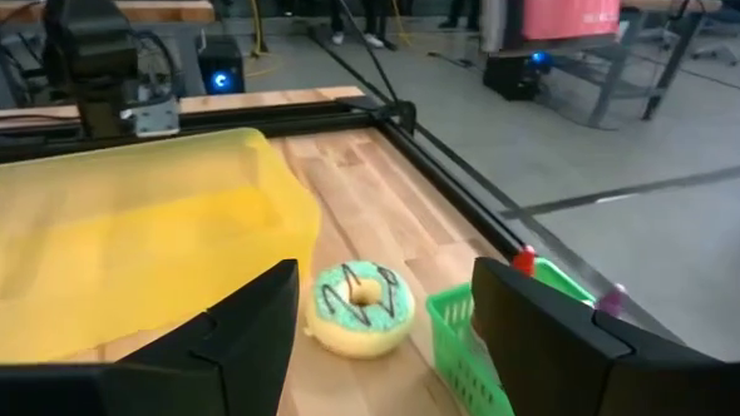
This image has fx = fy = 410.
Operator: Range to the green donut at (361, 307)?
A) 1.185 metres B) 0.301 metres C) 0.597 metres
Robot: B) 0.301 metres
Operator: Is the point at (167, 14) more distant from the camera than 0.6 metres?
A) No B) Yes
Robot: B) Yes
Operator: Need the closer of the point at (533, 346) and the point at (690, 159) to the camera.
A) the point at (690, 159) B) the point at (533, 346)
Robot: B) the point at (533, 346)
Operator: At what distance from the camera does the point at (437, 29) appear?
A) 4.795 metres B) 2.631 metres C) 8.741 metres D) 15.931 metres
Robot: A) 4.795 metres
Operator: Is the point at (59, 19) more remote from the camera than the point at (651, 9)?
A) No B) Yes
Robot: A) No
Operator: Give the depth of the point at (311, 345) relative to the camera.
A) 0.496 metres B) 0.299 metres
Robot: B) 0.299 metres
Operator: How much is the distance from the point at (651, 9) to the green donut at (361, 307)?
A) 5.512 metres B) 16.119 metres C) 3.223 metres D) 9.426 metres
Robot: C) 3.223 metres
